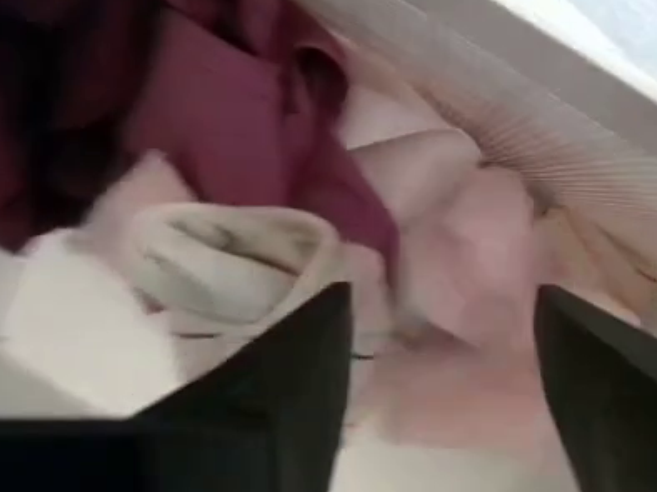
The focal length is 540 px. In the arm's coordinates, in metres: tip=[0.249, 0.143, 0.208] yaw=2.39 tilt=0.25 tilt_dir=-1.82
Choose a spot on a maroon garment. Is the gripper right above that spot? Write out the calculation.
Maroon garment: pixel (79, 45)
Going straight down, the gripper lands at: (458, 223)
Offset right in the picture ≈ -0.120 m
Offset up in the picture ≈ 0.063 m
Picture right, in the arm's axes = (cos(yaw), sin(yaw)) = (cos(2.39), sin(2.39)) = (-0.731, 0.683)
Picture up, in the arm's axes = (-sin(yaw), cos(yaw)) = (-0.683, -0.731)
Move = offset right · picture right + offset up · picture up = -0.120 · (-0.731, 0.683) + 0.063 · (-0.683, -0.731) = (0.045, -0.128) m
Target = tip + move = (0.249, 0.143) + (0.045, -0.128) = (0.294, 0.015) m
Distance to move = √(0.045² + (-0.128)²) = 0.136 m
Lined up (within 0.02 m)? 0.136 ≥ 0.02, so no
